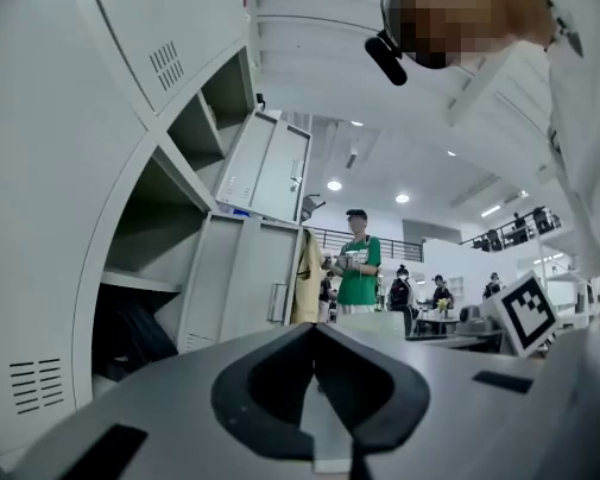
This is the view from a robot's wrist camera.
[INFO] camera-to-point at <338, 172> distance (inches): 218.6
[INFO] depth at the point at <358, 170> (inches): 205.7
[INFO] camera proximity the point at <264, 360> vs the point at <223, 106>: point at <264, 360>
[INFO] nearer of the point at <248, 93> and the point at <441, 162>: point at <248, 93>
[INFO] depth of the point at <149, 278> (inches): 17.2
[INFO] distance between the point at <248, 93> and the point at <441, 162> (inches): 221.1
